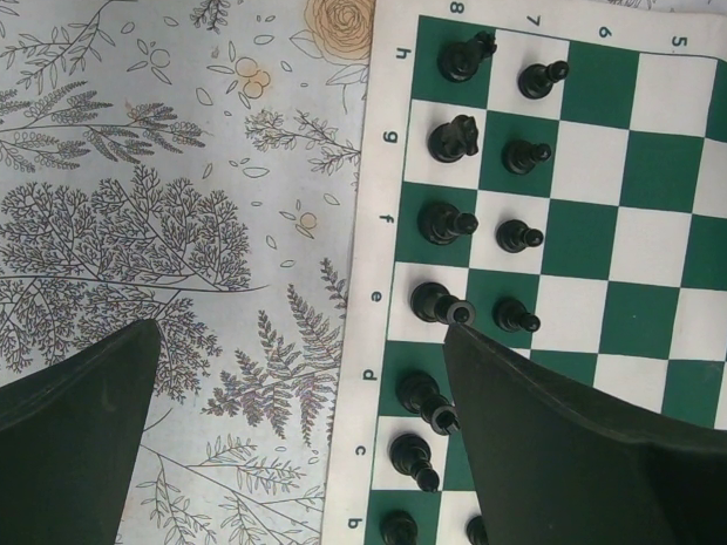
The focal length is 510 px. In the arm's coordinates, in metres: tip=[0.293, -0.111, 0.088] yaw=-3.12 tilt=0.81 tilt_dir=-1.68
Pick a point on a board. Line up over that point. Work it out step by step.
Board: at (658, 281)
Spot straight below the gripper: (281, 298)
Gap right in the picture ~ 0.189 m
Gap up in the picture ~ 0.005 m
Picture right, in the arm's axes = (cos(yaw), sin(yaw)) = (cos(-3.12), sin(-3.12)) = (-1.000, -0.022)
Picture up, in the arm's axes = (-sin(yaw), cos(yaw)) = (0.022, -1.000)
Move = gap right * picture right + gap up * picture up = 0.189 * (-1.000, -0.022) + 0.005 * (0.022, -1.000) = (-0.189, -0.009) m
New position = tip + move = (0.293, -0.111) + (-0.189, -0.009) = (0.104, -0.120) m
Length of the move = sqrt((-0.189)**2 + (-0.009)**2) = 0.189 m
Already lined up (within 0.02 m)? 0.189 >= 0.02, so no
